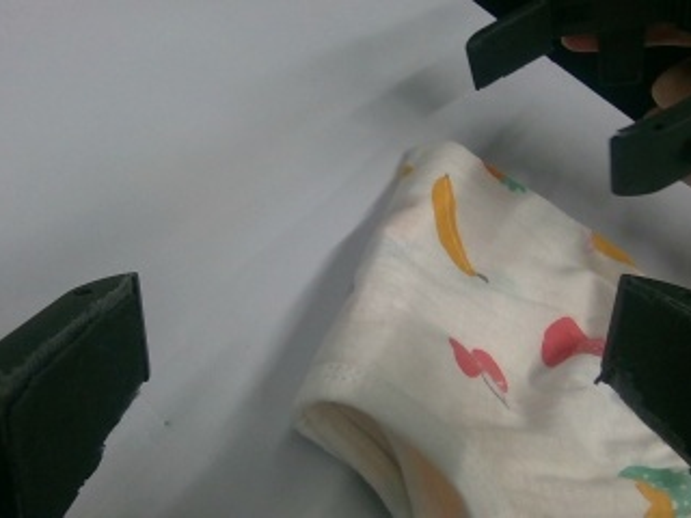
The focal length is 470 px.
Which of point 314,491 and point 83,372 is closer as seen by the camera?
point 83,372

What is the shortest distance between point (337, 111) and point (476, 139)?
8.3 centimetres

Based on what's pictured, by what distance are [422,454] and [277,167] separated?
12.0 centimetres

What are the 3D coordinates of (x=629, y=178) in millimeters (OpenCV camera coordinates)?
(95, -27, 159)

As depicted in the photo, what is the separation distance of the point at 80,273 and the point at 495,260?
14.6 cm

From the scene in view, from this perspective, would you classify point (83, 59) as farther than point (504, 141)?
No

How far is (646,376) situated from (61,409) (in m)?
0.090

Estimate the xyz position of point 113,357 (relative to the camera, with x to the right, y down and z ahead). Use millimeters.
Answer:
(-38, 16, 76)

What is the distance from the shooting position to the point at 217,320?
0.456 ft

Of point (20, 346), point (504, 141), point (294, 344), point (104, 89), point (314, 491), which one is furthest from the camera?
point (504, 141)

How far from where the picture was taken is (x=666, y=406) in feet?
0.245

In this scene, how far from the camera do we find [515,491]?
11.0 centimetres

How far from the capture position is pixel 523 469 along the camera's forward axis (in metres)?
0.116

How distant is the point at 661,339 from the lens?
0.076 meters

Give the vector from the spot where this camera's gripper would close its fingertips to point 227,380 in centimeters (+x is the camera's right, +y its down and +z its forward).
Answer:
(-3.9, 2.7, 1.7)

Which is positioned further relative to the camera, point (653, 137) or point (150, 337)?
point (653, 137)

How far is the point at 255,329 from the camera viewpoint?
0.467ft

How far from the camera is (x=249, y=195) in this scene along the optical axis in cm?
17.1

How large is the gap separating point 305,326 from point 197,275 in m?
0.037

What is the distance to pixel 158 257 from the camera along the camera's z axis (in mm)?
143

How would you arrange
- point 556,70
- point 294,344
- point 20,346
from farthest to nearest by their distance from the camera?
1. point 556,70
2. point 294,344
3. point 20,346

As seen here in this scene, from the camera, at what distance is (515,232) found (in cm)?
20.2

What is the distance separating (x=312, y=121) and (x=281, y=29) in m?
0.069

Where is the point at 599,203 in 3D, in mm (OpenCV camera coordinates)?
(146, -32, 272)

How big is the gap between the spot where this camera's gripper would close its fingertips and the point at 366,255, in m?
0.038

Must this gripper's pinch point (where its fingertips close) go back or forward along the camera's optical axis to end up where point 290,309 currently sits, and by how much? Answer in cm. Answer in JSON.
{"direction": "forward", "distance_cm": 3.7}

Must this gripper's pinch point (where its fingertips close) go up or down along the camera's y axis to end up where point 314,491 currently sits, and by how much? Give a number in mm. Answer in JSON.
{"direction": "down", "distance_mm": 54}
